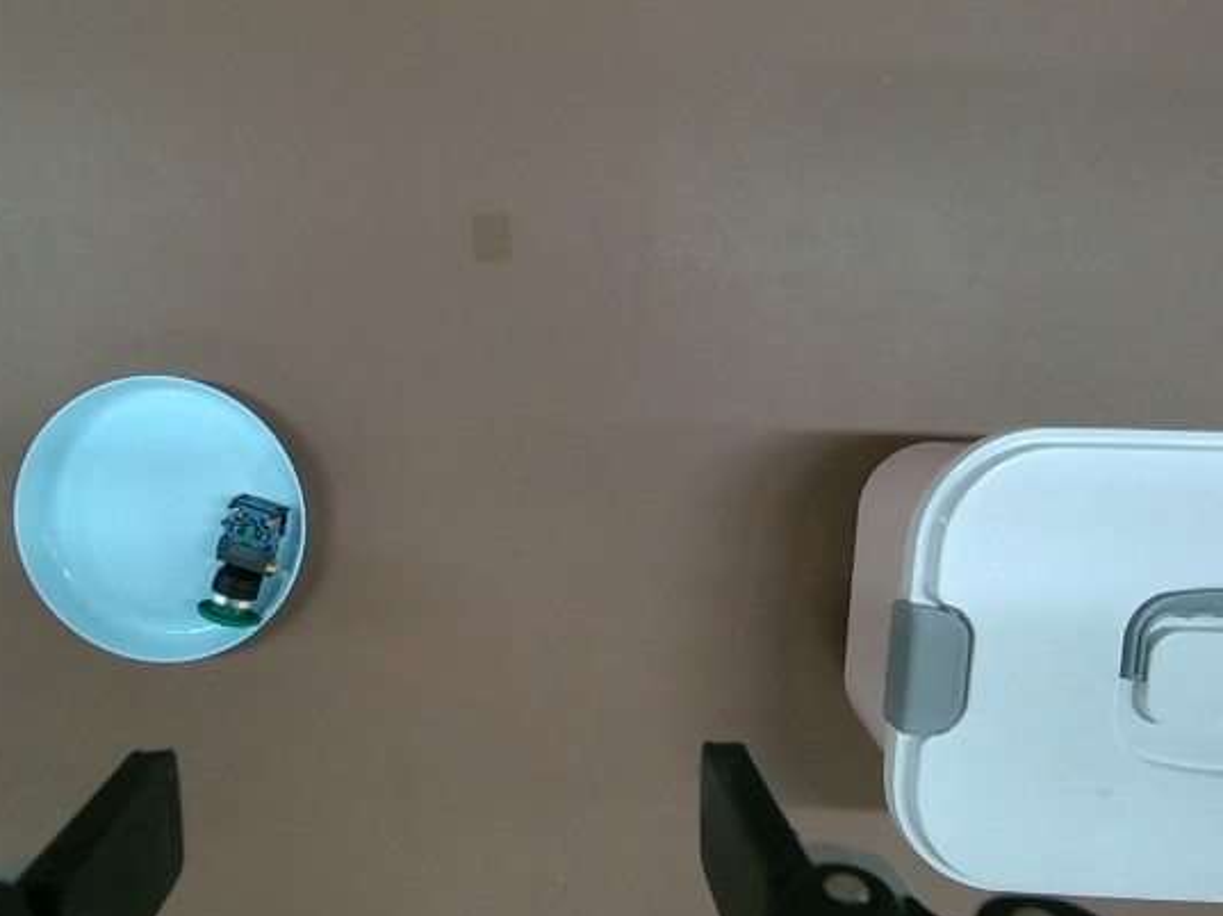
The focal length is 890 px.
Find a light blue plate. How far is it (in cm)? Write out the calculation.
Position in the image: (133, 472)
Edges: (14, 519), (304, 519)
Size in the image = 304 - 14 = 290 px
Physical size: about 18.4 cm
Distance from the camera = focal length * physical size / size in the image = 890 * 18.4 / 290 = 56.5 cm
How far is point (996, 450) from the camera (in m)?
0.420
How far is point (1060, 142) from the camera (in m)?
0.550
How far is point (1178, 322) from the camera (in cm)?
56.2
